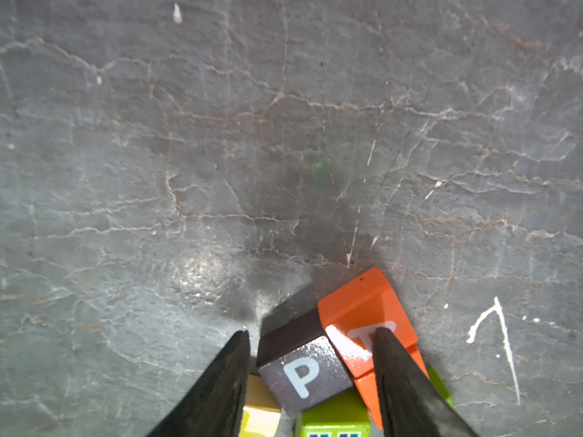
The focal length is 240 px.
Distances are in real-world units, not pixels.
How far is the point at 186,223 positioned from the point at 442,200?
0.336 ft

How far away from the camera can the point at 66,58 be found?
82 mm

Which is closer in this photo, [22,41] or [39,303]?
[22,41]

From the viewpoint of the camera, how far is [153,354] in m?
0.112

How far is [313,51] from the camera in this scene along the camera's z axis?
0.267 feet

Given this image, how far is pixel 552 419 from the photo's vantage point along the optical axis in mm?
132

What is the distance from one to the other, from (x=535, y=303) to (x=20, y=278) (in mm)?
221

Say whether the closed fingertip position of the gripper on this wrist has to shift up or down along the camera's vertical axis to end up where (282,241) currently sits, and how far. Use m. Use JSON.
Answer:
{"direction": "up", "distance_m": 0.038}

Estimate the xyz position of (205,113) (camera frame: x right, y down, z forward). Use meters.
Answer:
(-0.029, -0.034, 0.087)

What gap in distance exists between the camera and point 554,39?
0.080 meters

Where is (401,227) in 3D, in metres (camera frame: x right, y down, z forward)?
(0.046, 0.003, 0.099)

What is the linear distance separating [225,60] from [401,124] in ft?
0.217

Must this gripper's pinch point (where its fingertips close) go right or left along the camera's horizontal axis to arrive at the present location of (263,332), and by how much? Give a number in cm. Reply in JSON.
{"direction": "left", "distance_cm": 2.0}

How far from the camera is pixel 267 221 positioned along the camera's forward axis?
9.7 cm

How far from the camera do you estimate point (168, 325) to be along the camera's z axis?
0.109 meters

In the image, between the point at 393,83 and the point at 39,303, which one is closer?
the point at 393,83

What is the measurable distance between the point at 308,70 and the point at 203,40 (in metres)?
0.035

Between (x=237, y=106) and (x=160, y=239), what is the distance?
0.055 metres

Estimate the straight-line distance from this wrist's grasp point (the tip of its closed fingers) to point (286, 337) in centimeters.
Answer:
1.2

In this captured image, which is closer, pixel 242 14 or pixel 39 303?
pixel 242 14

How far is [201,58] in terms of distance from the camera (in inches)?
3.23

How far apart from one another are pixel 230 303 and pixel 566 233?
15.3 cm

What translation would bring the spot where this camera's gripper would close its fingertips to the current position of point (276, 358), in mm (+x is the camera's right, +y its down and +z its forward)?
(-14, 4, 2)

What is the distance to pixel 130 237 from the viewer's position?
0.322ft

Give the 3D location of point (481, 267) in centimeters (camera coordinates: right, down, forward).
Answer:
(8.7, 2.1, 10.5)
